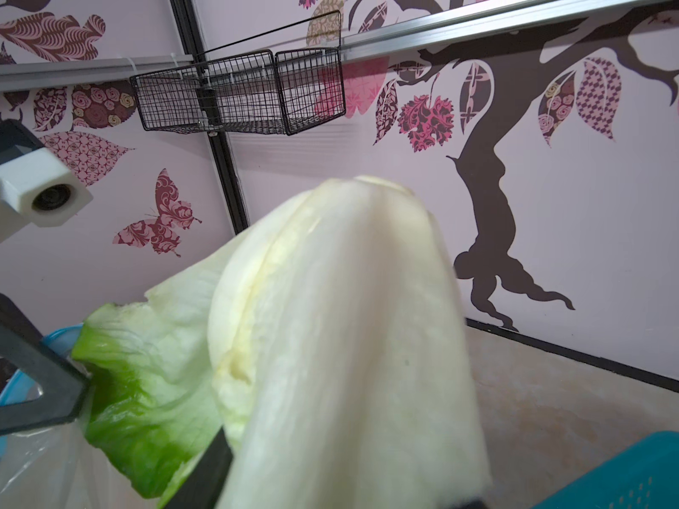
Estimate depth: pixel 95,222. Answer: around 506mm
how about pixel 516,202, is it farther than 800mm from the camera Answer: no
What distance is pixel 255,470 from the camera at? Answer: around 53mm
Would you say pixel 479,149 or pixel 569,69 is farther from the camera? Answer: pixel 479,149
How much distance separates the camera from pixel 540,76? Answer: around 357mm
